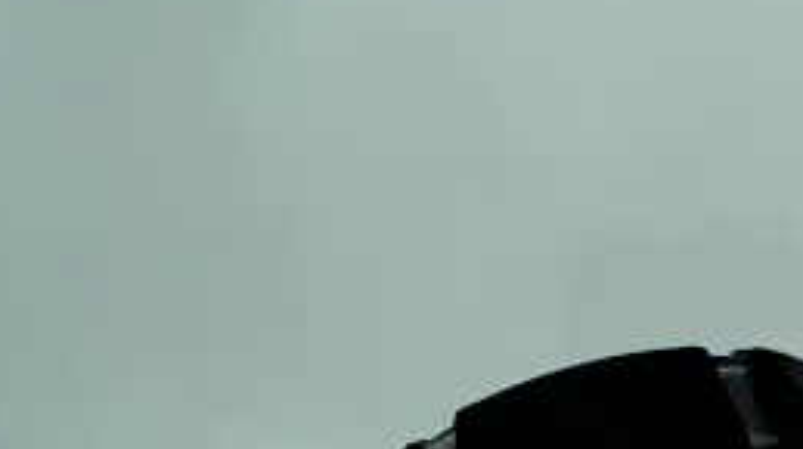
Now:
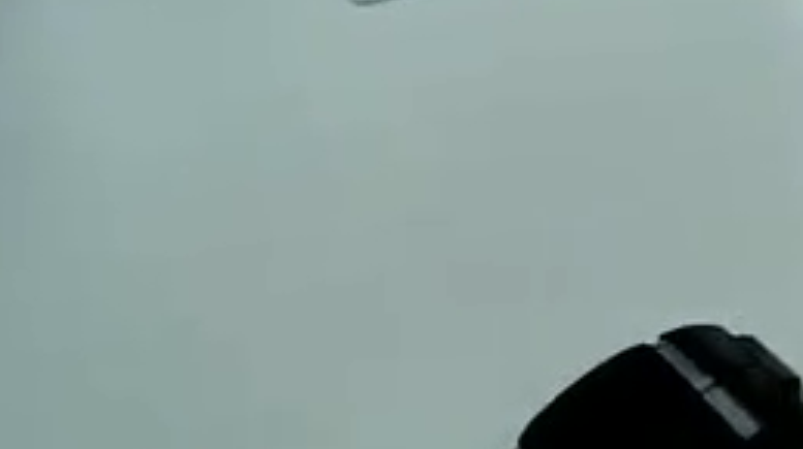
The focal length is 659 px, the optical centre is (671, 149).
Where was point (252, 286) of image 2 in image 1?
[314, 138]
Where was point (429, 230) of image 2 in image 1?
[532, 156]
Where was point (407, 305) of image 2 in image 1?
[467, 222]
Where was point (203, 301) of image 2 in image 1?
[255, 133]
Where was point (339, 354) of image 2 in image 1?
[364, 242]
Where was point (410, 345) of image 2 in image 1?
[447, 265]
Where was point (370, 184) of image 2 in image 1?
[493, 88]
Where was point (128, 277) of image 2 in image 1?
[198, 84]
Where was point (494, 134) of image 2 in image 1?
[651, 89]
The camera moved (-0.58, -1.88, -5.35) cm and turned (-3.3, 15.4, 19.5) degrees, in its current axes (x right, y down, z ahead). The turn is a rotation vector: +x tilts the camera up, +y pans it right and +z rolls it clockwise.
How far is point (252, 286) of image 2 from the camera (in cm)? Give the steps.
In image 1: (314, 138)
Lens distortion: too large to triangulate
Depth ~ 23.0 cm
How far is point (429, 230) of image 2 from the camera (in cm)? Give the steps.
In image 1: (532, 156)
Lens distortion: too large to triangulate
Depth ~ 27.8 cm
